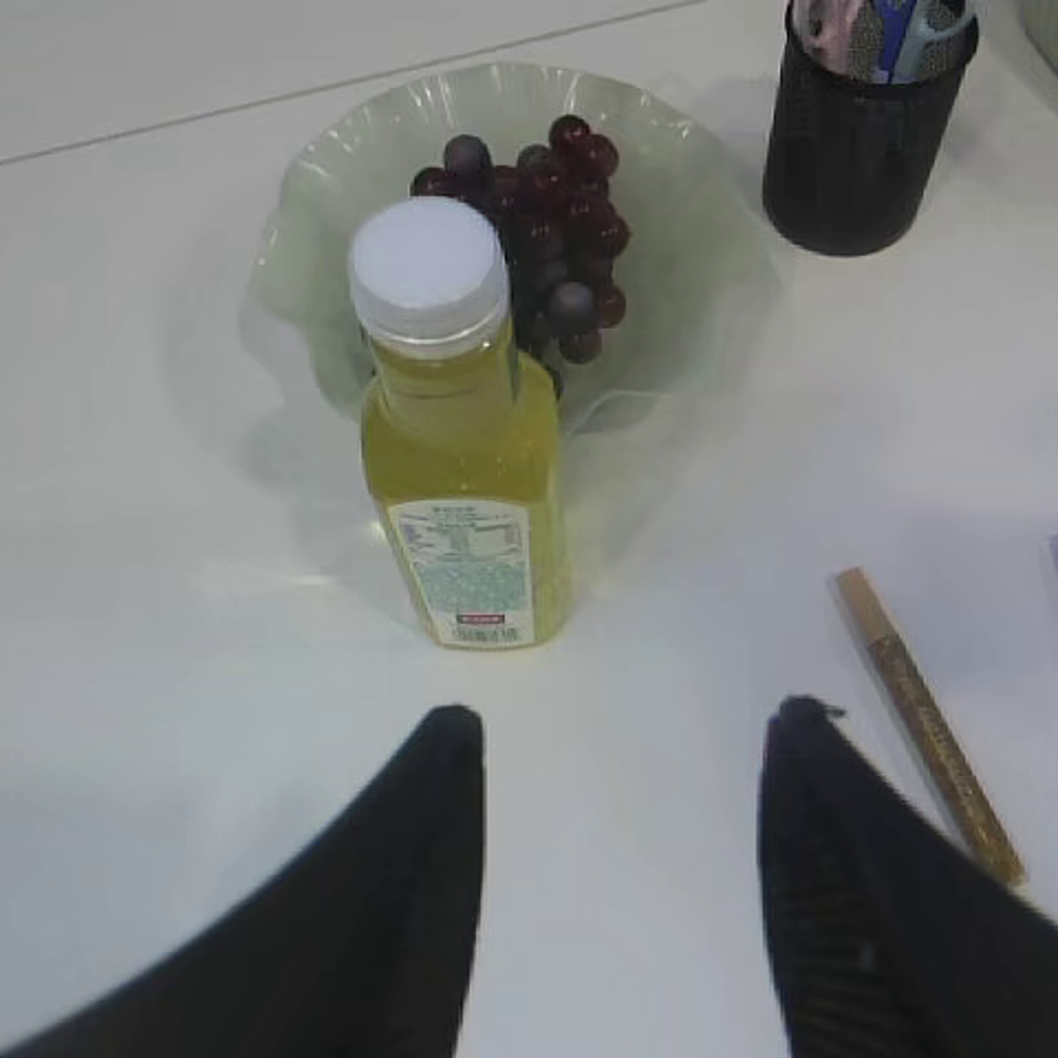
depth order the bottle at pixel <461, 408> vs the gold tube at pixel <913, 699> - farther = the gold tube
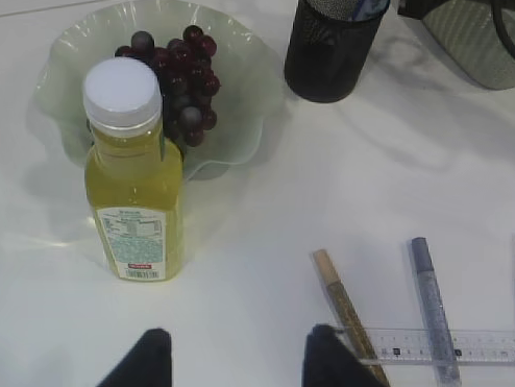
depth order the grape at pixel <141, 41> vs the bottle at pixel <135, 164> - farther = the grape
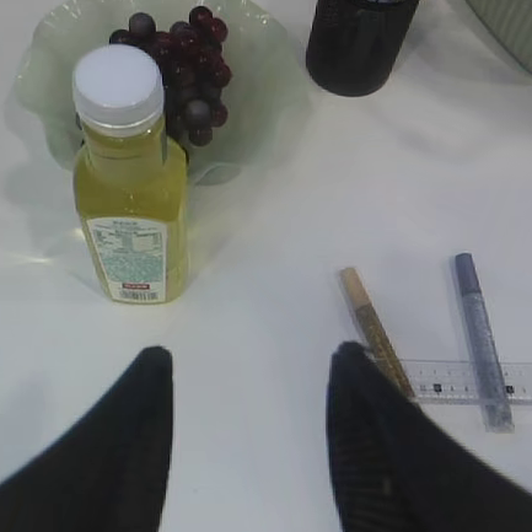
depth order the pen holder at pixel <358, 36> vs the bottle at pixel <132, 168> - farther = the pen holder
